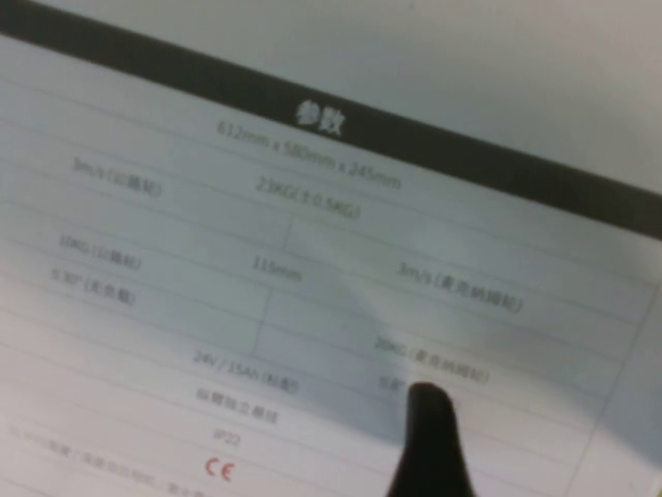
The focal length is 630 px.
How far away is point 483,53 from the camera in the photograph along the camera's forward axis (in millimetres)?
118

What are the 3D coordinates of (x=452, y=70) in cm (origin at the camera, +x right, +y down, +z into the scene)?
(2.3, -3.6, 11.9)

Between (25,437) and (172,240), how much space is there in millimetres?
61

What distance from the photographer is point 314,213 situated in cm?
12.8

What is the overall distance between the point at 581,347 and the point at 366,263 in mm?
46

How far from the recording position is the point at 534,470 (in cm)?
13.1

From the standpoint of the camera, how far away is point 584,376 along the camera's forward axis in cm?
12.6

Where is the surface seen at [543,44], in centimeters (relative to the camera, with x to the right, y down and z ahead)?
(3.9, -4.0, 11.6)

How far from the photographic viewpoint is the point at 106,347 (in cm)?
14.2

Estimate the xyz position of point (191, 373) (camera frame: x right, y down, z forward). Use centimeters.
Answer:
(-3.0, 2.5, 13.9)

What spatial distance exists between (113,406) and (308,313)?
0.169ft

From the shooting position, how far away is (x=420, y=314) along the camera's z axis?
0.129m

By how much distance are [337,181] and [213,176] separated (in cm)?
2.6

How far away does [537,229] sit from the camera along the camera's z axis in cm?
12.2

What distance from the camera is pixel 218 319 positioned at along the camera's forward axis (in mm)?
136

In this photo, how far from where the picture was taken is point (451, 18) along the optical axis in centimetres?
11.7

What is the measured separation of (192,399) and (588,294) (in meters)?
0.086

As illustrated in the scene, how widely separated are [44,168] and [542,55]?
0.340 ft
